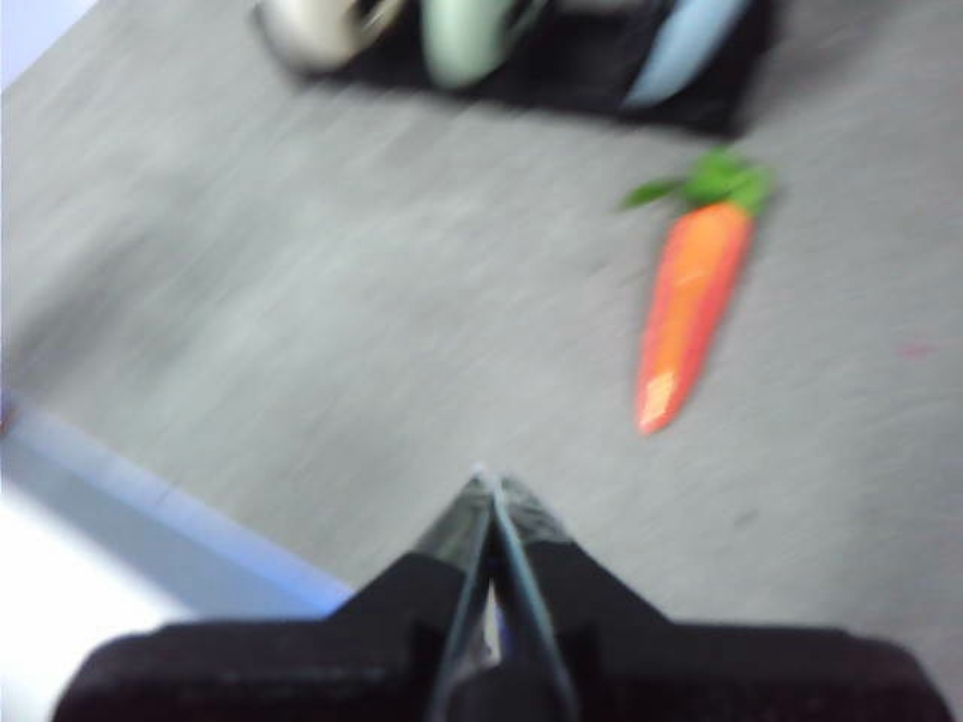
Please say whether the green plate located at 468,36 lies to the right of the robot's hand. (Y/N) N
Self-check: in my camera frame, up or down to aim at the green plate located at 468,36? up
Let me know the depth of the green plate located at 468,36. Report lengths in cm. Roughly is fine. 47
